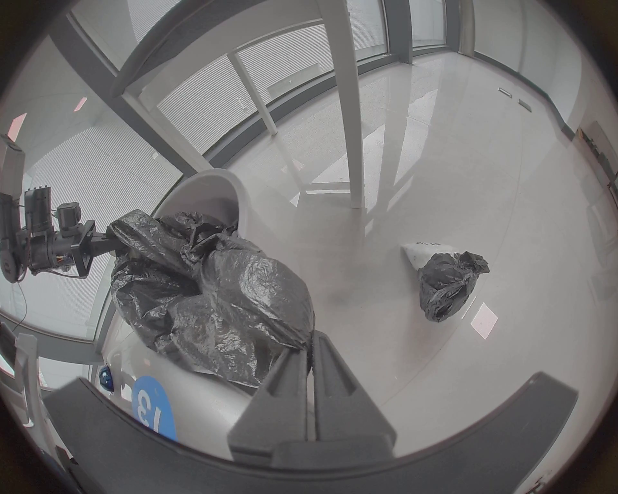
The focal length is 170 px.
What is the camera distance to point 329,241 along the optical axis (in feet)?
1.219

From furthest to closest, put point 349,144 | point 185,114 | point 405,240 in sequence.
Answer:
point 185,114
point 405,240
point 349,144

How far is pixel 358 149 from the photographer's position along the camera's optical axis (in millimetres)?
240

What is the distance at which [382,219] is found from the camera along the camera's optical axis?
353 mm

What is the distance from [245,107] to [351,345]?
87.4 centimetres

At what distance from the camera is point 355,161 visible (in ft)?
0.867

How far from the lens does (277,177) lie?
47.9cm

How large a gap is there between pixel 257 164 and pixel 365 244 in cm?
44.4

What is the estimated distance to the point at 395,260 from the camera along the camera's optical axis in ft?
1.042

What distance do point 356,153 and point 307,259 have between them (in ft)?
0.779

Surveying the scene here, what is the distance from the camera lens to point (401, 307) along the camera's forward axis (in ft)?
0.936

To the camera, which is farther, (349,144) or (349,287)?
(349,287)

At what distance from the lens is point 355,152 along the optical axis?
0.811 feet

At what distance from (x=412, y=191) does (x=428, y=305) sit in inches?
11.81

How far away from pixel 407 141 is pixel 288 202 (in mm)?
403

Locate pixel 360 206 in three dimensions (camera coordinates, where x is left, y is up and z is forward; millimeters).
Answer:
(-124, 92, 371)

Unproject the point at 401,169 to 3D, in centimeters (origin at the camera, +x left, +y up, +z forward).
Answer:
(-24.8, 20.1, 37.6)

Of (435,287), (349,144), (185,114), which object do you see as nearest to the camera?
(435,287)

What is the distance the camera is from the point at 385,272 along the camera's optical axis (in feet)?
1.038

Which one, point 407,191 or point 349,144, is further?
point 407,191

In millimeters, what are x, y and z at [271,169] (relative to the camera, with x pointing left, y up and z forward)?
(115, 249, 498)

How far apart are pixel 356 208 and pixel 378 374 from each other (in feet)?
1.178

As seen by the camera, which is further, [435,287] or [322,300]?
[322,300]
